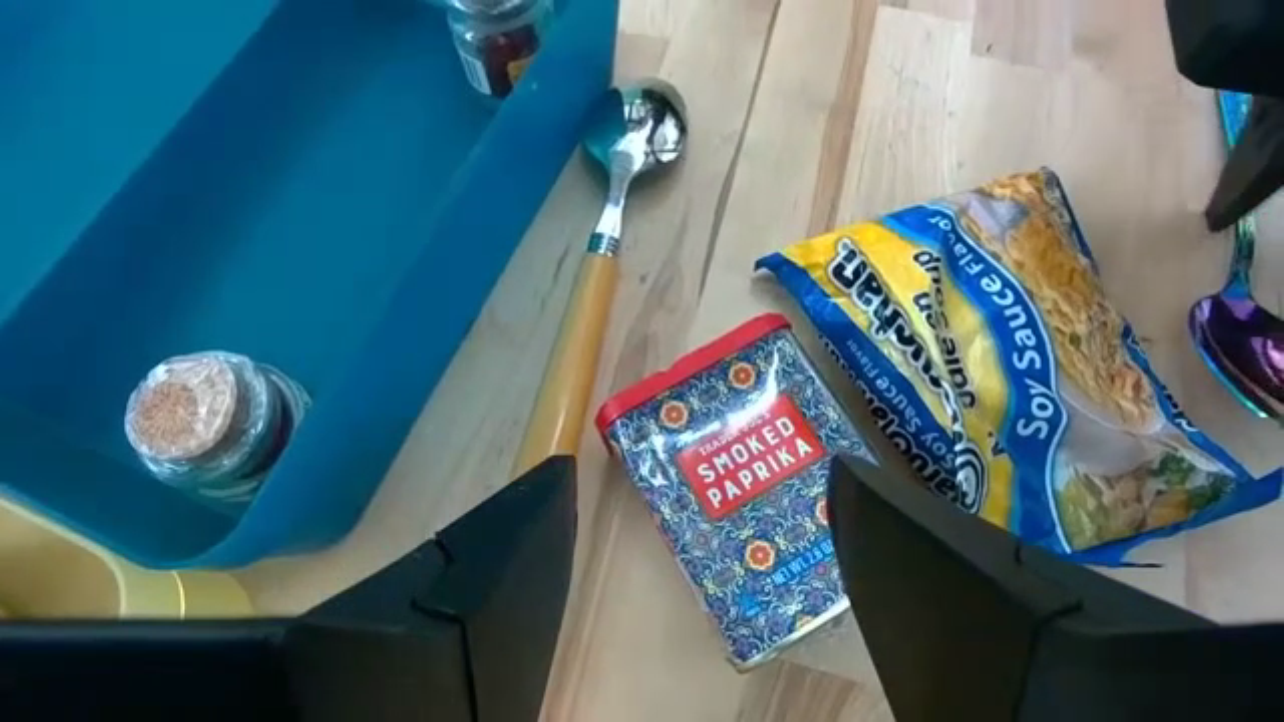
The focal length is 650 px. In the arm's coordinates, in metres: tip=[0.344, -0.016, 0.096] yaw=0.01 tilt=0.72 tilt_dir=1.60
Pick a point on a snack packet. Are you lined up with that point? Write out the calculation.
Snack packet: pixel (947, 291)
Spot straight below the gripper: (690, 533)
Gap right in the picture ~ 0.084 m
Gap up in the picture ~ 0.074 m
Picture right, in the arm's axes = (cos(yaw), sin(yaw)) = (cos(0.01), sin(0.01)) = (1.000, 0.010)
Picture up, in the arm's axes = (-sin(yaw), cos(yaw)) = (-0.010, 1.000)
Move = gap right * picture right + gap up * picture up = 0.084 * (1.000, 0.010) + 0.074 * (-0.010, 1.000) = (0.083, 0.075) m
Target = tip + move = (0.344, -0.016) + (0.083, 0.075) = (0.427, 0.059) m
Length of the move = sqrt(0.083**2 + 0.075**2) = 0.112 m
Lined up (within 0.02 m)? 0.112 >= 0.02, so no
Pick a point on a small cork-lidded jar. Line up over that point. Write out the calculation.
Small cork-lidded jar: pixel (215, 408)
Spot straight below the gripper: (690, 533)
Gap right in the picture ~ -0.126 m
Gap up in the picture ~ 0.030 m
Picture right, in the arm's axes = (cos(yaw), sin(yaw)) = (cos(0.01), sin(0.01)) = (1.000, 0.010)
Picture up, in the arm's axes = (-sin(yaw), cos(yaw)) = (-0.010, 1.000)
Move = gap right * picture right + gap up * picture up = -0.126 * (1.000, 0.010) + 0.030 * (-0.010, 1.000) = (-0.126, 0.029) m
Target = tip + move = (0.344, -0.016) + (-0.126, 0.029) = (0.218, 0.013) m
Length of the move = sqrt((-0.126)**2 + 0.029**2) = 0.129 m
Lined up before the move (within 0.02 m)? 0.129 >= 0.02, so no
